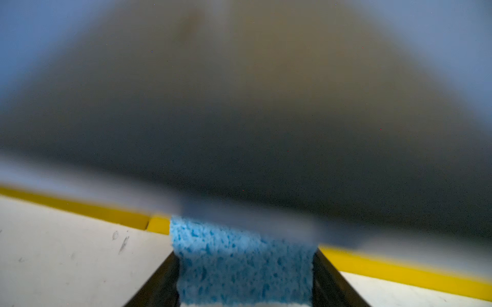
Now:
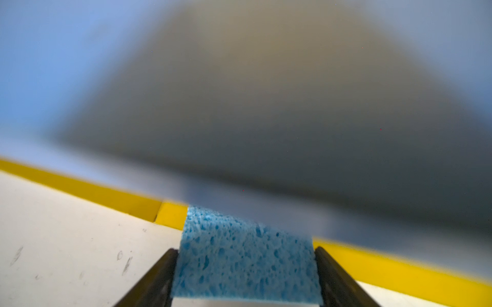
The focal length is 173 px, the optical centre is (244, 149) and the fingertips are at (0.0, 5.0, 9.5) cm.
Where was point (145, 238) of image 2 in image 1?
[138, 245]
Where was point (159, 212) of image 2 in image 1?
[150, 220]
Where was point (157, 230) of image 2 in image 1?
[150, 238]
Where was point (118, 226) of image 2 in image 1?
[109, 233]
